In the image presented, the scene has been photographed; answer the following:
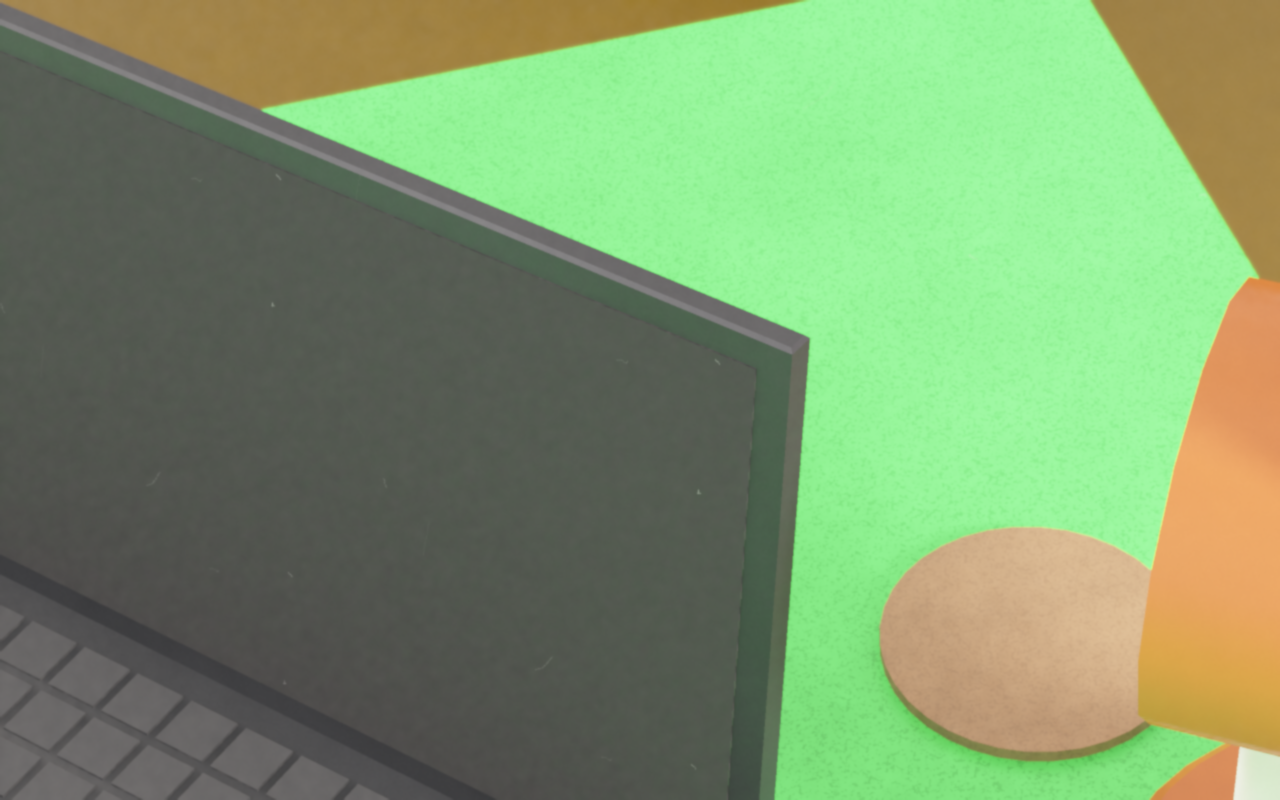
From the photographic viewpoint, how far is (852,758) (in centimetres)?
102.7

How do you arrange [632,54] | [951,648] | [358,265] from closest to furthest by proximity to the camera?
[358,265]
[951,648]
[632,54]

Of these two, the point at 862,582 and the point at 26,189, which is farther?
the point at 862,582

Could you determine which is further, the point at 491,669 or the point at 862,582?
the point at 862,582

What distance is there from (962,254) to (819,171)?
60mm

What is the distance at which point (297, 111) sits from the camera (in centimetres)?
123.9

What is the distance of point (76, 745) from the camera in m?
1.022

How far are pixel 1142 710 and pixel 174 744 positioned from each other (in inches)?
11.71

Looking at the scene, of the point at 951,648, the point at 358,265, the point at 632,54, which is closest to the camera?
the point at 358,265

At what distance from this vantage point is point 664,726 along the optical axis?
37.01 inches

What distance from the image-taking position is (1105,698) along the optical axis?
1.035m

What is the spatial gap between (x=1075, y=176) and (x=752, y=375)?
36.7 cm

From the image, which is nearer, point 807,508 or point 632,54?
point 807,508

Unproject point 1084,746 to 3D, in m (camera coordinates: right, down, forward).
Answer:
(0.121, 0.094, 1.022)

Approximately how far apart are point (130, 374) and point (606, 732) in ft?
0.523

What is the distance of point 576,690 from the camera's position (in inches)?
37.50

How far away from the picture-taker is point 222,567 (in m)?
1.010

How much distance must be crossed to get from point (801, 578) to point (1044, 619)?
7.1 centimetres

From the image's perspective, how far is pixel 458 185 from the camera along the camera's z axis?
120.9 centimetres

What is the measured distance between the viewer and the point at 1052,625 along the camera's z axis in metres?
1.055

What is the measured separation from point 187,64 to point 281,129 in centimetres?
176.2

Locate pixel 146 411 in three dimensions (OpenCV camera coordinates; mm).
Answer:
(-131, 3, 994)

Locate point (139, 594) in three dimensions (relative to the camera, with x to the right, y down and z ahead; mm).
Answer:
(-138, 54, 1038)
